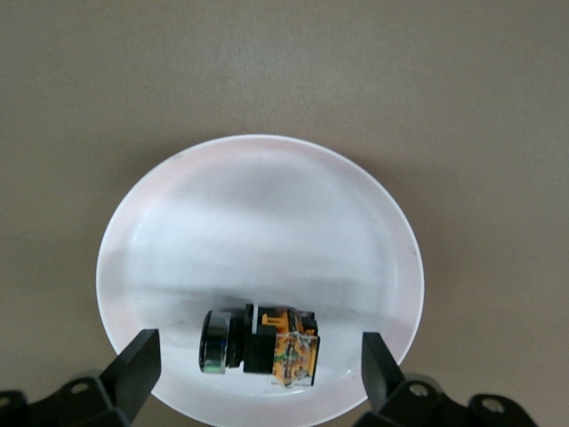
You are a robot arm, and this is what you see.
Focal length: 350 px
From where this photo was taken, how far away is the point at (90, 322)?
8.6 in
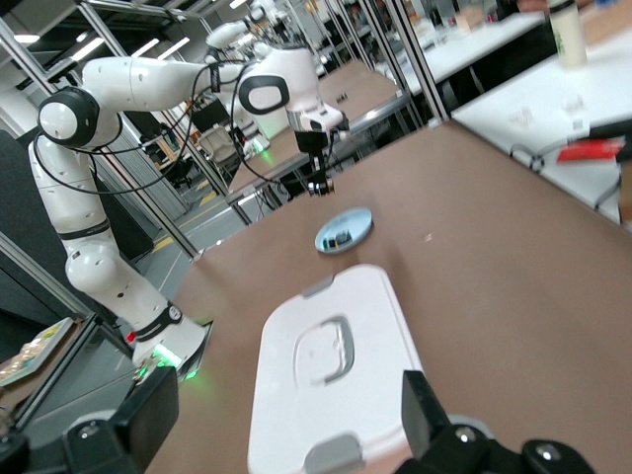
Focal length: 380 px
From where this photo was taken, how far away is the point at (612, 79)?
40.0 in
